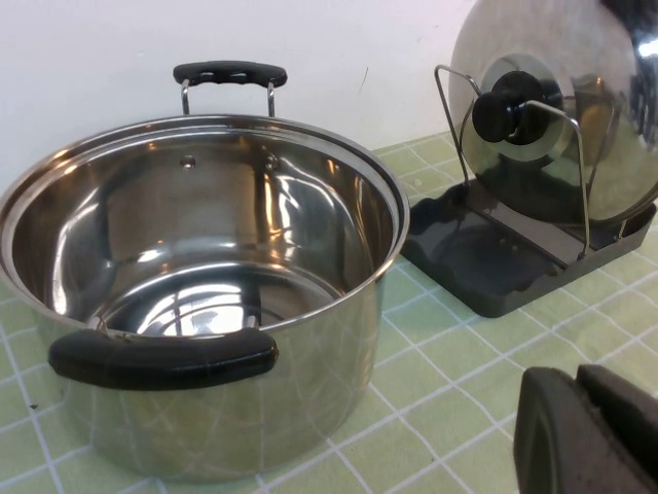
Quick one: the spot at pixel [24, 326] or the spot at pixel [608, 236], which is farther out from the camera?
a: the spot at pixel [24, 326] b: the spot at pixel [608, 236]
b
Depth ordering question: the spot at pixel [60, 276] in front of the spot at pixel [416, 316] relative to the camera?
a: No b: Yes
b
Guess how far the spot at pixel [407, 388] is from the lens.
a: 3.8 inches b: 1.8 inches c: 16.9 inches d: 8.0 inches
c
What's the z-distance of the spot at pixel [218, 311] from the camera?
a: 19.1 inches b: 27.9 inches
a
